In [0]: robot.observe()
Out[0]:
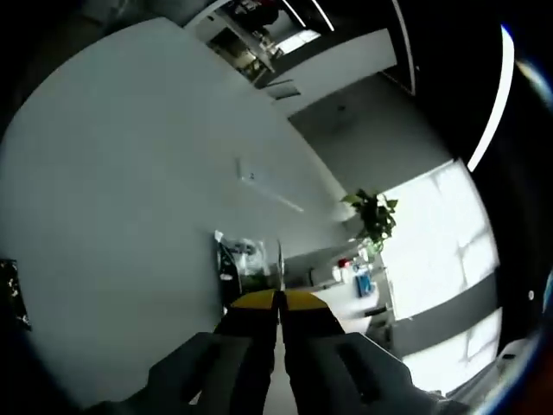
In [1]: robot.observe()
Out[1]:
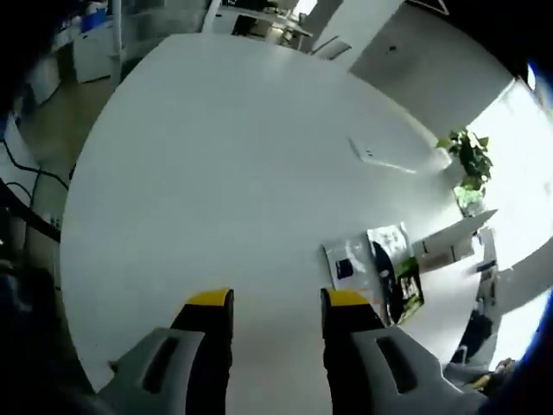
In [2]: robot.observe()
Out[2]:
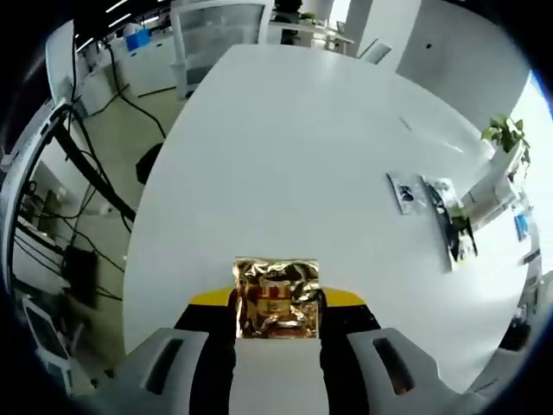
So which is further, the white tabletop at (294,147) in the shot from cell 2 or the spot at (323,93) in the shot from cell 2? the spot at (323,93) in the shot from cell 2
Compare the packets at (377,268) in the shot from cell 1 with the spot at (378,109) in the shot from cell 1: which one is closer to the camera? the packets at (377,268) in the shot from cell 1
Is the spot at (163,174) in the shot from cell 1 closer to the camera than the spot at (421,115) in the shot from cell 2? yes
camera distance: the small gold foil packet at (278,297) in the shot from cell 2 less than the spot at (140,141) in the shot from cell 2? yes
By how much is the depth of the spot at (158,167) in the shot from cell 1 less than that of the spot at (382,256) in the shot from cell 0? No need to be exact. 195 centimeters
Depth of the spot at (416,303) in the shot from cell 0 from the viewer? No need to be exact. 164 centimeters
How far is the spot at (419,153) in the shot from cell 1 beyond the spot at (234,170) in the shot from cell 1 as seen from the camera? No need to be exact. 33 centimeters
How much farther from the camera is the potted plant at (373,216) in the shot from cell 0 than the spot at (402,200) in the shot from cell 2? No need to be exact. 76 centimeters
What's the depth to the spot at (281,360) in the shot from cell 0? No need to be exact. 24 centimeters
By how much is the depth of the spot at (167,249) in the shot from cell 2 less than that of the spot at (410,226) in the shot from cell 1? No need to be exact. 12 centimeters
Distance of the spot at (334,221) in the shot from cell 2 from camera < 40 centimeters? yes
